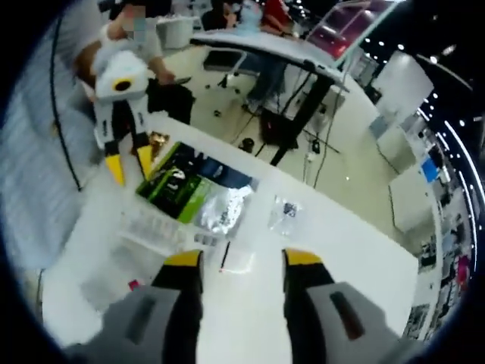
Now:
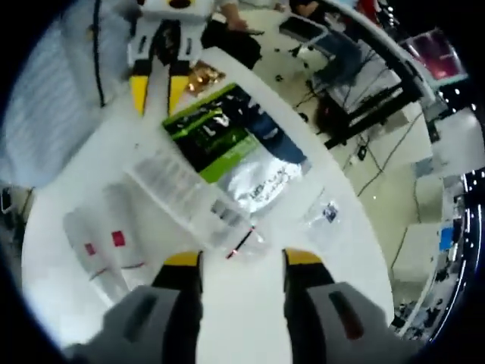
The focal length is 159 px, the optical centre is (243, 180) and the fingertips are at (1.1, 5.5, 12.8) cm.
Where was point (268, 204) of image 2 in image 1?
[235, 223]
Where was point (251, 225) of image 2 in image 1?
[227, 241]
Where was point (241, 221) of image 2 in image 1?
[219, 241]
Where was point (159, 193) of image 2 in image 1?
[153, 242]
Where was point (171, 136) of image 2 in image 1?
[147, 198]
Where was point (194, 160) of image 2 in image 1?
[170, 211]
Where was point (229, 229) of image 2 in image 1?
[213, 249]
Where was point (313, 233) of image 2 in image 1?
[282, 230]
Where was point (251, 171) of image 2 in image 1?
[214, 204]
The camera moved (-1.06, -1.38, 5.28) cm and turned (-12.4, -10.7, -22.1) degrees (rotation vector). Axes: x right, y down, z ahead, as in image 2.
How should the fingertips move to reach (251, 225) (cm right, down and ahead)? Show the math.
Same point in image 1: (227, 241)
Lens distortion: too large to triangulate
Estimated depth: about 14.1 cm
Right of the camera = (x - centre x) * depth / focal length = (251 - 243) * 14.1 / 159 = 0.7 cm
Down from the camera = (y - centre y) * depth / focal length = (225 - 180) * 14.1 / 159 = 4.0 cm
From the fingertips = (right, down, depth) - fingertips = (0.7, 4.0, 14.1) - (1.1, 5.5, 12.8) = (-0.4, -1.5, 1.3) cm
Between the fingers? maybe
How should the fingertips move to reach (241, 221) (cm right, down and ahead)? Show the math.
Same point in image 1: (219, 241)
Lens distortion: too large to triangulate
Estimated depth: about 13.8 cm
Right of the camera = (x - centre x) * depth / focal length = (241 - 243) * 13.8 / 159 = -0.2 cm
Down from the camera = (y - centre y) * depth / focal length = (221 - 180) * 13.8 / 159 = 3.6 cm
From the fingertips = (right, down, depth) - fingertips = (-0.2, 3.6, 13.8) - (1.1, 5.5, 12.8) = (-1.3, -1.9, 1.0) cm
Between the fingers? no
